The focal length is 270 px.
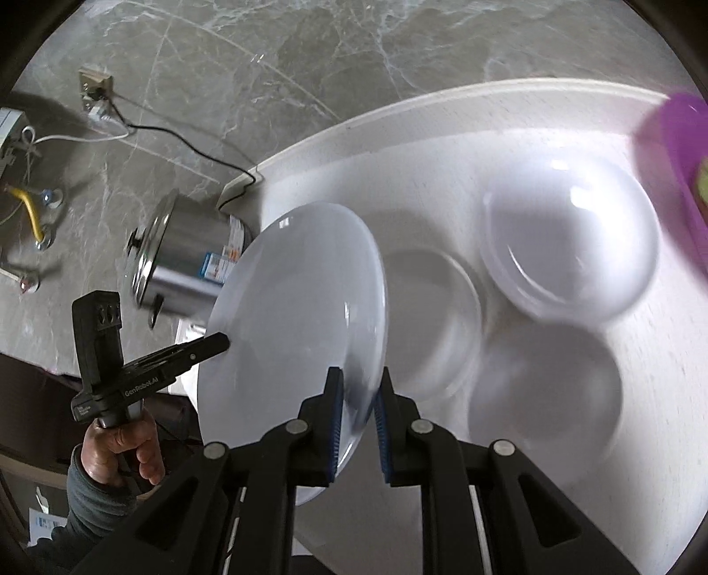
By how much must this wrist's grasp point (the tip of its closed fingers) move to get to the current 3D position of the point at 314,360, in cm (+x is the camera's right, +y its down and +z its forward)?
(-2.6, -0.2, 3.7)

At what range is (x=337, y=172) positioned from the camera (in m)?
0.388

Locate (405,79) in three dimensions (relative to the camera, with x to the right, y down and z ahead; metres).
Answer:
(0.054, -0.239, 0.211)

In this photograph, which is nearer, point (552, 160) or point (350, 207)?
point (552, 160)

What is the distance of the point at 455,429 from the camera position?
7.75 inches

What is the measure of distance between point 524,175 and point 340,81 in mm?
224

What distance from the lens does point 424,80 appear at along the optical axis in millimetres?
204

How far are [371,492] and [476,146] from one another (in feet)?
1.244

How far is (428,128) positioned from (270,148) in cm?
28.7

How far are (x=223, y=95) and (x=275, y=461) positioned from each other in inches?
17.06

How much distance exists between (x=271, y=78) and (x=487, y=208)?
0.296 metres

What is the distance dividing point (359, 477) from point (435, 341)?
15.6 cm

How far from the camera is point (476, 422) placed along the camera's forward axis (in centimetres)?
18.8

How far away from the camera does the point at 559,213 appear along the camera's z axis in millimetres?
175

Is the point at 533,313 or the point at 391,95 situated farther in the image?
the point at 391,95

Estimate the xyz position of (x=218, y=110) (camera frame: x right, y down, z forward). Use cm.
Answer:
(-21.4, -30.5, 30.6)

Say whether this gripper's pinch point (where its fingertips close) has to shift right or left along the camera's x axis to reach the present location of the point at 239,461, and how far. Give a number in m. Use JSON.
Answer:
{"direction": "left", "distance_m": 0.034}

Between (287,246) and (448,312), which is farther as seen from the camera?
(448,312)

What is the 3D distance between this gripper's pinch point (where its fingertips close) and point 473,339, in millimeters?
126

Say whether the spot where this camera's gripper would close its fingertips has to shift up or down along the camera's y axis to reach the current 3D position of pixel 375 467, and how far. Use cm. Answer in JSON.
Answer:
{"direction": "down", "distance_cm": 12.0}

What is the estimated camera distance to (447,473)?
5.5 centimetres

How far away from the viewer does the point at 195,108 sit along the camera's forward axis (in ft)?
0.973

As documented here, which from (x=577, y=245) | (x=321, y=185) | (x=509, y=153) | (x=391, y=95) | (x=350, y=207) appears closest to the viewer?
(x=577, y=245)

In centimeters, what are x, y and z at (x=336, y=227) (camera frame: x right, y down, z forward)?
(-1.1, -4.7, 16.0)

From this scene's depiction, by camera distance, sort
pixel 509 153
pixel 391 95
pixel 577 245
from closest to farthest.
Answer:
pixel 577 245 < pixel 509 153 < pixel 391 95

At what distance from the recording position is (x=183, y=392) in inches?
23.06

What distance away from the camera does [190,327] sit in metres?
0.580
